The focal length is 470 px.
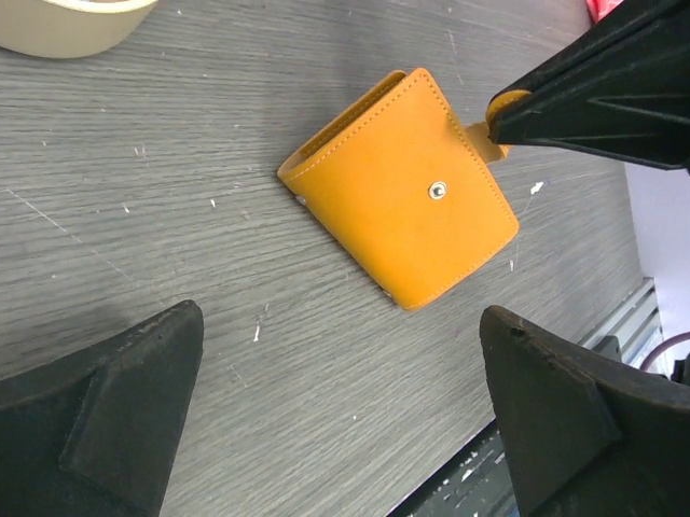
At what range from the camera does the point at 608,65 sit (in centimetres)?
16.3

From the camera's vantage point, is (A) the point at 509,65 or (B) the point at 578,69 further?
(A) the point at 509,65

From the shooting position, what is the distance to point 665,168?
0.622 feet

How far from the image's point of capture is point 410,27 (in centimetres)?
29.7

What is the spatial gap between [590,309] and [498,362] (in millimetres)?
394

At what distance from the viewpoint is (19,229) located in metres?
0.144

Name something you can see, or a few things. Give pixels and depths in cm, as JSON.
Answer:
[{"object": "closed holder", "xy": [398, 184], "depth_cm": 20.5}]

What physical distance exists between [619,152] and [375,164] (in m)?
0.101

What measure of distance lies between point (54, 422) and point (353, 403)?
0.566 feet

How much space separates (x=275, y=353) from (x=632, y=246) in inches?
21.81

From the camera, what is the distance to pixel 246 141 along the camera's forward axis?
20.4cm

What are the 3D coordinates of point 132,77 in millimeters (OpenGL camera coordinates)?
(-79, 67, -172)

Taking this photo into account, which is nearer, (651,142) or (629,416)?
(629,416)

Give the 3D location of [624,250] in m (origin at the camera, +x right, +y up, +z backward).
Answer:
(0.341, 0.010, -0.562)

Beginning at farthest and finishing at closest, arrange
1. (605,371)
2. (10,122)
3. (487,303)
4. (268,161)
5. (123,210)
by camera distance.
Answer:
(487,303) → (268,161) → (123,210) → (10,122) → (605,371)

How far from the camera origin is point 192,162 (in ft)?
0.609

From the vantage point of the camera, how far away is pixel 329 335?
0.740 ft

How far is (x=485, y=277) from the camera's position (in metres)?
0.331
